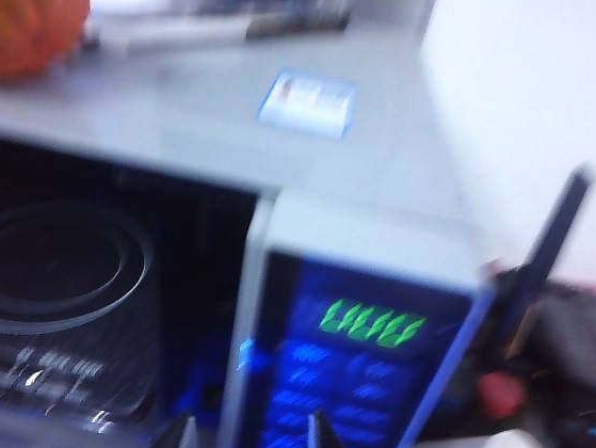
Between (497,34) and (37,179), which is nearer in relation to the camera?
(37,179)

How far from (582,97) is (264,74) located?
38.1 cm

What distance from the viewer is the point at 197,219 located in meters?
0.20

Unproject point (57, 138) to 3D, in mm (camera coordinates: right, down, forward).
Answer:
(-93, -33, 189)

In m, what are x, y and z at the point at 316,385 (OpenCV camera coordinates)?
(0.007, 0.065, 0.195)

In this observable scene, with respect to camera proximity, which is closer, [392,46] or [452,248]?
[452,248]

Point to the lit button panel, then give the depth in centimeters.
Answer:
[372, 323], 17.0 centimeters

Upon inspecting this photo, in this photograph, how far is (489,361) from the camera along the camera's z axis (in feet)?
1.26

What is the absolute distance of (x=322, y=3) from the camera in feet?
1.22

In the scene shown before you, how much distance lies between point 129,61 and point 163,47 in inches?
1.21

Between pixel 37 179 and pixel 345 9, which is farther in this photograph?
pixel 345 9

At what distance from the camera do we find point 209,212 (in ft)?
0.63

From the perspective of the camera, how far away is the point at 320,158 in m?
0.21

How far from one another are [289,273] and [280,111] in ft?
0.35

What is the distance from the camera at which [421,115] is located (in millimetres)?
268

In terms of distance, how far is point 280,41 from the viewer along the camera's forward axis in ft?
1.10

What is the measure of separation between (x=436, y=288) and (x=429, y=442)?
22.2 cm

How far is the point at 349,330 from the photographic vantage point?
0.569ft
